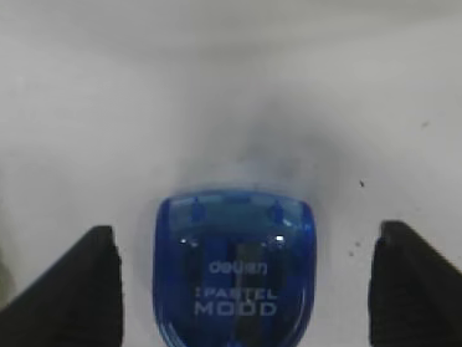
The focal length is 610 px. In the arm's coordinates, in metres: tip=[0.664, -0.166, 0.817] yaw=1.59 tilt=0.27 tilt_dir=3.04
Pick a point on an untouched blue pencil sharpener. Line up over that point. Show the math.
Untouched blue pencil sharpener: at (234, 284)
Where the gripper would land: (239, 215)
Gap right in the image ≈ -0.001 m
Gap up in the image ≈ -0.014 m
Image right, in the arm's axes = (cos(yaw), sin(yaw)) = (cos(1.59), sin(1.59)) = (-0.019, 1.000)
Image up, in the arm's axes = (-sin(yaw), cos(yaw)) = (-1.000, -0.019)
Move = gap right × image right + gap up × image up = -0.001 × (-0.019, 1.000) + (-0.014) × (-1.000, -0.019) = (0.014, -0.001) m
Target = tip + move = (0.664, -0.166) + (0.014, -0.001) = (0.678, -0.167) m
Distance to move = √(0.014² + (-0.001)²) = 0.014 m
Lined up before moving (within 0.02 m)? 0.014 < 0.02, so yes
